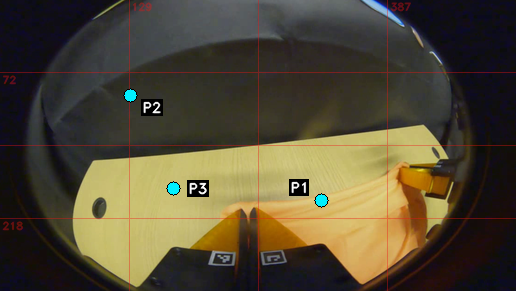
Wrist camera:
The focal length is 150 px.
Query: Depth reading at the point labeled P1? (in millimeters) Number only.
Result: 173
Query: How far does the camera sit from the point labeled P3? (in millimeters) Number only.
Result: 195
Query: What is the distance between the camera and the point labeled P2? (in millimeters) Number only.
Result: 171
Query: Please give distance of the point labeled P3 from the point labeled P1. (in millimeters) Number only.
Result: 217
